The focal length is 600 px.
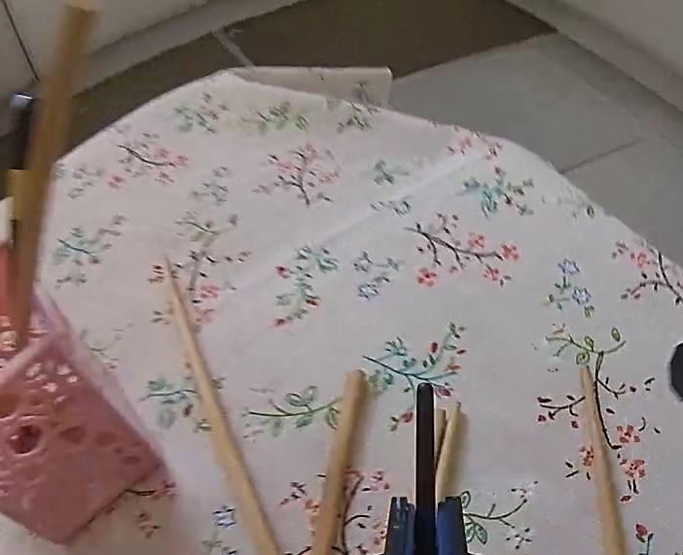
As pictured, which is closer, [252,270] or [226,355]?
[226,355]

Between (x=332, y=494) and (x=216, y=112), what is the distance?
11.12 inches

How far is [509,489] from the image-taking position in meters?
0.22

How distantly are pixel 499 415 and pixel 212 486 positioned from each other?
4.98 inches

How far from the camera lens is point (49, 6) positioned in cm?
87.7

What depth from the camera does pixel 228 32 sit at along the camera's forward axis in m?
1.09

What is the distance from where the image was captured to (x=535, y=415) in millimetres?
239

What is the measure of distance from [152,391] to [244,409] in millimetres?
51

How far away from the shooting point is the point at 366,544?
0.21 metres

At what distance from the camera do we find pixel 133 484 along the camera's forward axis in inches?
9.74

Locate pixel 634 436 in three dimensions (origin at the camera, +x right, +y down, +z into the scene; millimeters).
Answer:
(123, 65, 224)

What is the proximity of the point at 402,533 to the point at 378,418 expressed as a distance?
0.15 m

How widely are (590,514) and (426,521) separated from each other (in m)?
0.13

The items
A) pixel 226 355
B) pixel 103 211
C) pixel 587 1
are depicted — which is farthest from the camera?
pixel 587 1

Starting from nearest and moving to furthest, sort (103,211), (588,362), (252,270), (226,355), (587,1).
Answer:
(588,362)
(226,355)
(252,270)
(103,211)
(587,1)

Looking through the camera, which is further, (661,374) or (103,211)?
(103,211)

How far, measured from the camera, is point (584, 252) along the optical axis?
0.956 ft

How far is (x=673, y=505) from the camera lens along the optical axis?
7.93 inches

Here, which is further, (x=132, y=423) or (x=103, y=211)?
(x=103, y=211)

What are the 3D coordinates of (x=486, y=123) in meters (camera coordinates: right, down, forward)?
(0.194, -0.217, 0.797)

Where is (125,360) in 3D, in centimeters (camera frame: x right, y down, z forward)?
(-11.2, 3.9, 29.3)

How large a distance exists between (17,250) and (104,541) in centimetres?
14.1

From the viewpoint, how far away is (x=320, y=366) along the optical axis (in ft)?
0.89
